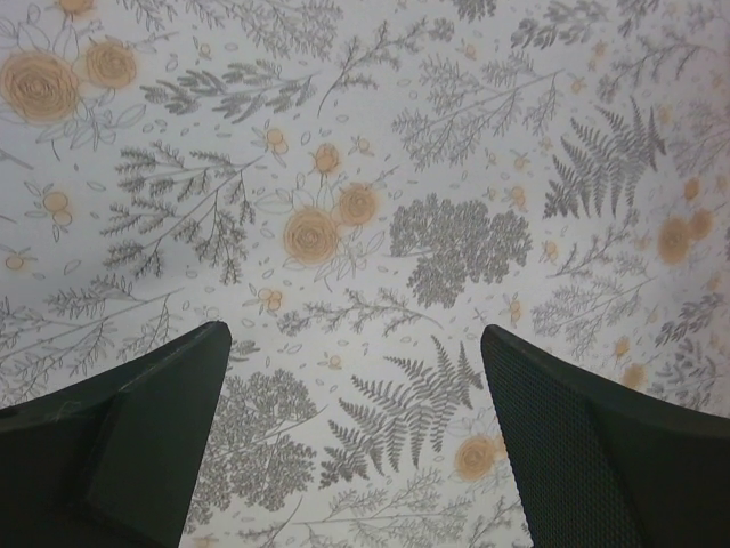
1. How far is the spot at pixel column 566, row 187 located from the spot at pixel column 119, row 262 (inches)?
About 14 in.
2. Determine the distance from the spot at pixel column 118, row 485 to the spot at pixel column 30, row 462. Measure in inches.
About 1 in.
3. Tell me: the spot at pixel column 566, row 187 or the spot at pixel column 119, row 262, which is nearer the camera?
The spot at pixel column 119, row 262.
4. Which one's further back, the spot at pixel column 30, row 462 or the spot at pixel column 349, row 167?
The spot at pixel column 349, row 167.
